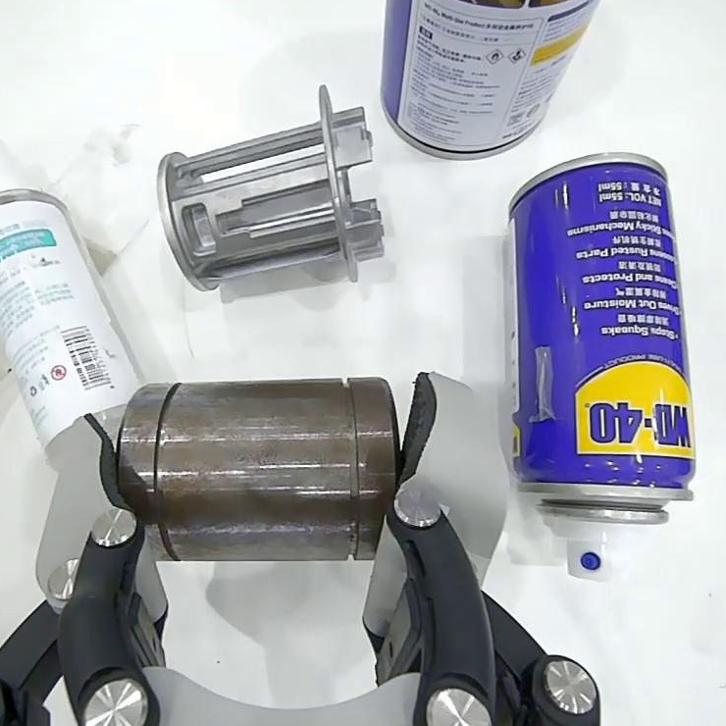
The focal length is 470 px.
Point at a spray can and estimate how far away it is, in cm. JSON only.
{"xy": [600, 337], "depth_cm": 11.7}
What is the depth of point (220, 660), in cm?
15.9
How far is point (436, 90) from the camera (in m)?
0.148
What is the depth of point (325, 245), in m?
0.137
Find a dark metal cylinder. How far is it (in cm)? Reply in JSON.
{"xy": [255, 482], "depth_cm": 10.7}
